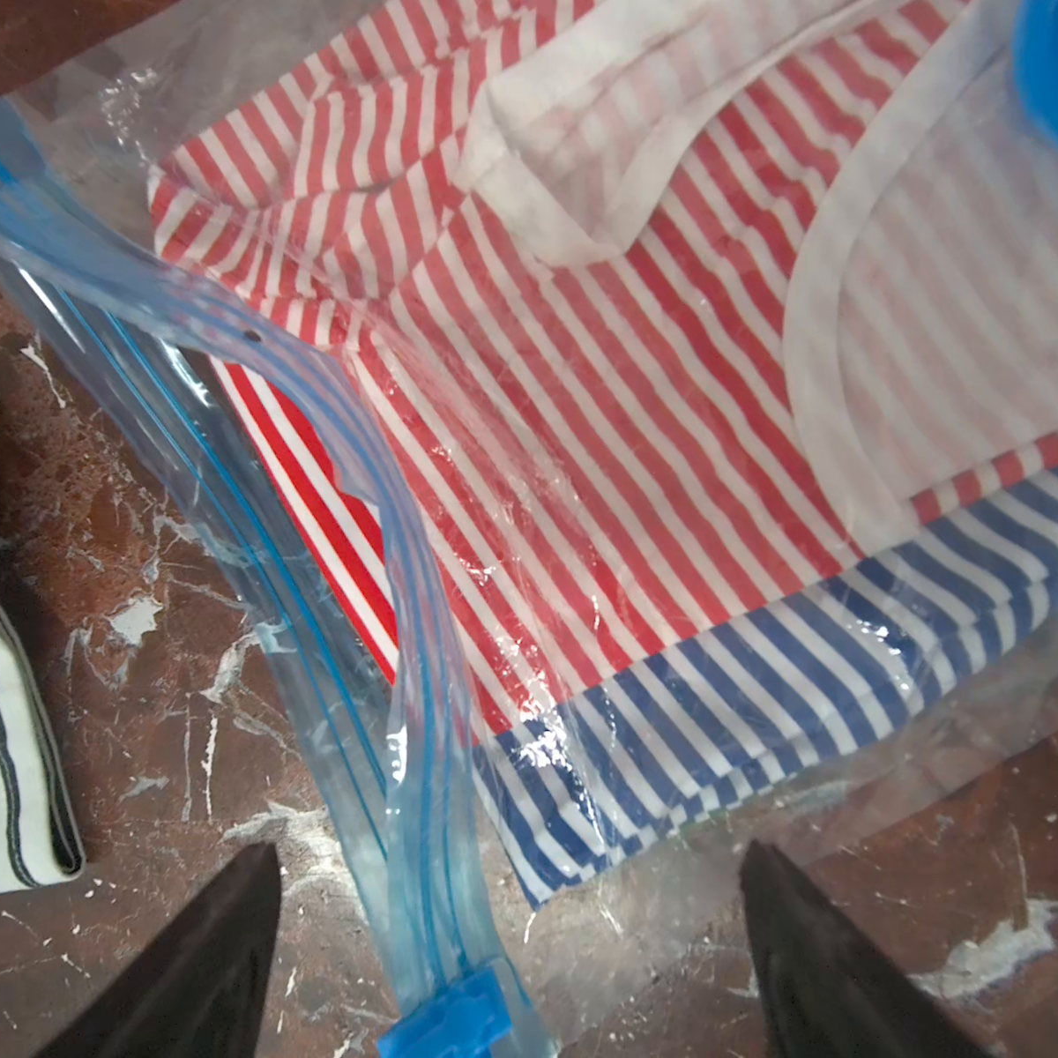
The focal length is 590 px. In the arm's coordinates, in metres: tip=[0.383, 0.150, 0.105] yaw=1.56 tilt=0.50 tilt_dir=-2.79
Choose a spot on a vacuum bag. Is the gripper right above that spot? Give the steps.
Vacuum bag: pixel (592, 514)
Going straight down, the gripper lands at: (557, 724)
Error right in the image ≈ 0.009 m
Error up in the image ≈ 0.056 m
Image right, in the arm's axes = (cos(yaw), sin(yaw)) = (cos(1.56), sin(1.56)) = (0.011, 1.000)
Image up, in the arm's axes = (-sin(yaw), cos(yaw)) = (-1.000, 0.011)
Move = error right · image right + error up · image up = 0.009 · (0.011, 1.000) + 0.056 · (-1.000, 0.011) = (-0.056, 0.010) m
Target = tip + move = (0.383, 0.150) + (-0.056, 0.010) = (0.327, 0.160) m
Distance to move = √((-0.056)² + 0.010²) = 0.057 m
Lined up (within 0.02 m)? 0.057 ≥ 0.02, so no
